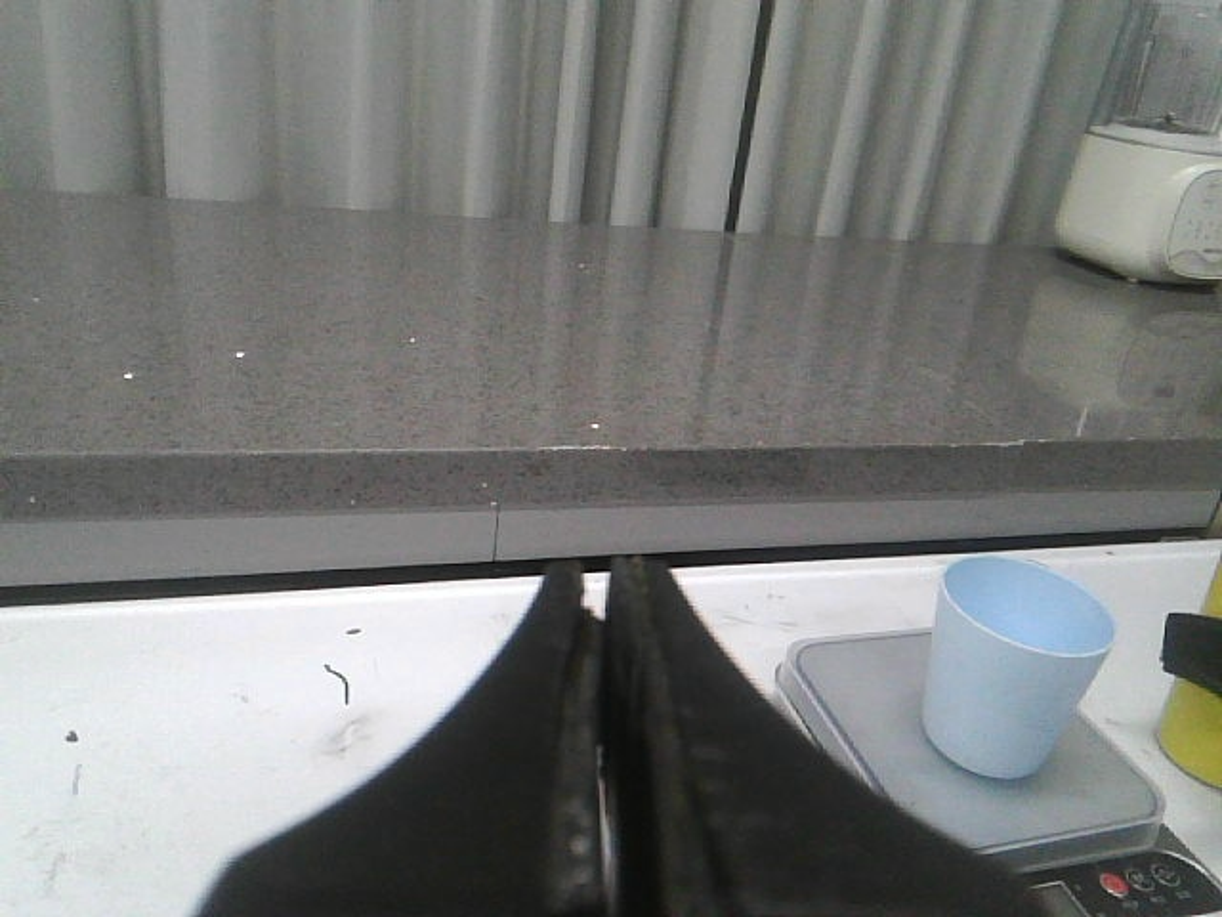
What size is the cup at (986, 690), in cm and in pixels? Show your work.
Physical size ≈ 10.1 cm
Edge pixels: (952, 759), (1047, 569)
Apparent size = √((1047 − 952)² + (759 − 569)²) = 212 px
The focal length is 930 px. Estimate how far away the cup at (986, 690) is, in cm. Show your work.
Distance from the camera = focal length × physical size / apparent size = 930 × 10.1 / 212 = 44.3 cm
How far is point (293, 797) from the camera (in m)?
0.43
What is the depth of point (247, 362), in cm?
66.2
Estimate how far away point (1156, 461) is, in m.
0.71
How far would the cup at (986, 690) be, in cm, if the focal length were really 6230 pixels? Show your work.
Distance from the camera = focal length × physical size / apparent size = 6230 × 10.1 / 212 = 296.8 cm
